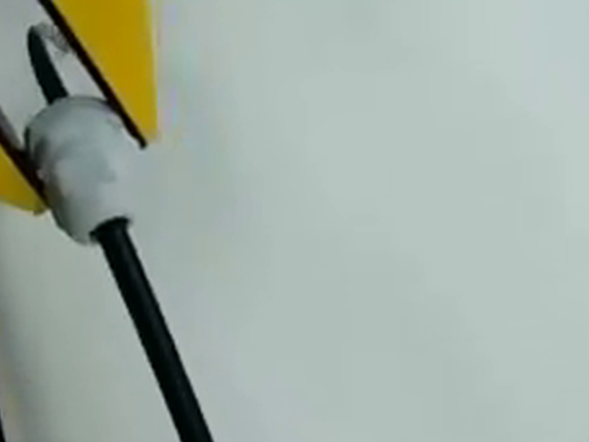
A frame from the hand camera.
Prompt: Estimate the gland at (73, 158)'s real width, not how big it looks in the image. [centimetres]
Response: 2.2 centimetres.

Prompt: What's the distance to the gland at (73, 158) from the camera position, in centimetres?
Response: 10.7 centimetres.

